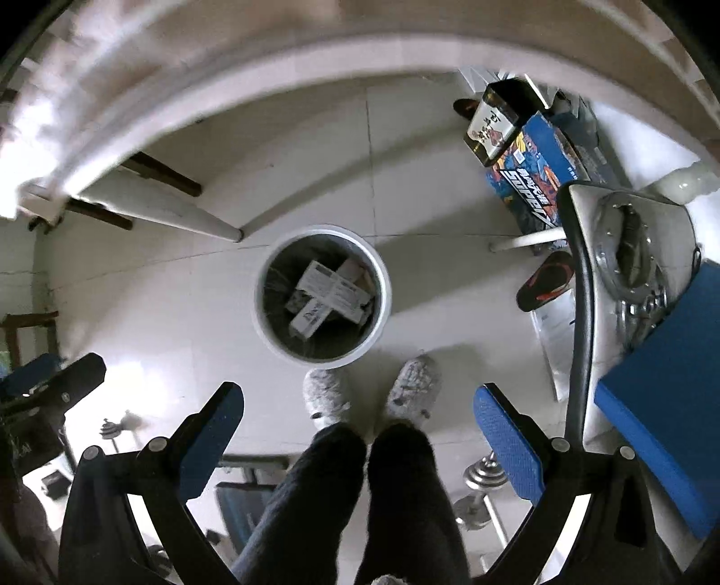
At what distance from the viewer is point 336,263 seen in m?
0.64

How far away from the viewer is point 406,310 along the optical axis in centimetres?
73.6

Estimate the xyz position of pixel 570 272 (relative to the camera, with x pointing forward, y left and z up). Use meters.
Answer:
(0.650, -0.638, 0.097)

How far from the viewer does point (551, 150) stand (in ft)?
1.27

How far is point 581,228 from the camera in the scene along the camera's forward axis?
0.27 metres

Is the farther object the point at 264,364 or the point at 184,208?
the point at 264,364

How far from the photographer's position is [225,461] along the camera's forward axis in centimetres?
76.3

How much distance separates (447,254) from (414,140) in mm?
369

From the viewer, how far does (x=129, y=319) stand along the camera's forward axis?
826 mm

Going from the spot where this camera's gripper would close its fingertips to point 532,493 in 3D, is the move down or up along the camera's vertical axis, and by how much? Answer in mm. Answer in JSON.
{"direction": "down", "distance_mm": 20}

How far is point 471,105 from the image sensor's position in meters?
0.67

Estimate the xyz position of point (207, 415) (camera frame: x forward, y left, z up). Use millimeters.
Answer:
(81, 53, -38)

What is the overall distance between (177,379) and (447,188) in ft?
3.54

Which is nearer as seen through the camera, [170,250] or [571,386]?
[571,386]

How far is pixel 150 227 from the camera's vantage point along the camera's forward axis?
80.8 centimetres

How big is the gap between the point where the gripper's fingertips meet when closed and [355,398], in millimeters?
663

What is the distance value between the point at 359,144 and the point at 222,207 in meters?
0.47

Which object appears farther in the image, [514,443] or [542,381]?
[542,381]

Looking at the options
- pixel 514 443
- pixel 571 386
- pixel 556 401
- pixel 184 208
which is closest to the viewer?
pixel 514 443

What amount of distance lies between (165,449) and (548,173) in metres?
0.69

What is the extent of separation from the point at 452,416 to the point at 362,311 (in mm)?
433

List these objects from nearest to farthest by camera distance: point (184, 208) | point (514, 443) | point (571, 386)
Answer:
point (514, 443), point (571, 386), point (184, 208)

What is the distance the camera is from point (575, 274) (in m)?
0.30

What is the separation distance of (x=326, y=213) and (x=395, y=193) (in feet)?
0.67

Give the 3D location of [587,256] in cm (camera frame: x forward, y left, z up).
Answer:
(27.1, -30.6, 6.5)

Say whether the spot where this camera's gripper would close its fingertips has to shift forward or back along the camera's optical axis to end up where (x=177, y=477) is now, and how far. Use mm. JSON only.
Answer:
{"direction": "back", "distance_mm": 74}

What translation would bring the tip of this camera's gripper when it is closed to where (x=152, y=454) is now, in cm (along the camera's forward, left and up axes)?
(-7.2, 6.3, -0.9)
